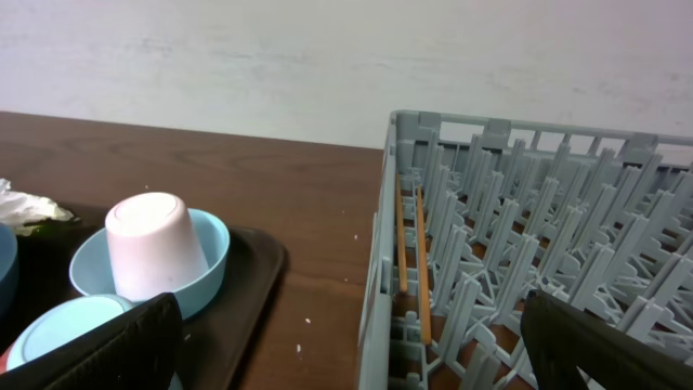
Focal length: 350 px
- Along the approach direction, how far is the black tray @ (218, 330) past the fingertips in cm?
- Approx. 13.5 centimeters.
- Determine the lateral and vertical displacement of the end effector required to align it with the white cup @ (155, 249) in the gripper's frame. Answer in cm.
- Go 13.6 centimeters to the left and 7.0 centimeters down.
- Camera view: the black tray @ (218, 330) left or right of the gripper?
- Left, no doubt.
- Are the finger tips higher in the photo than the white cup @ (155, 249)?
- No.
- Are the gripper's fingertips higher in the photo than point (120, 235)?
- No.
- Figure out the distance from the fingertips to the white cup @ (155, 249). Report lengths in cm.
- 20.6 centimeters in a straight line.
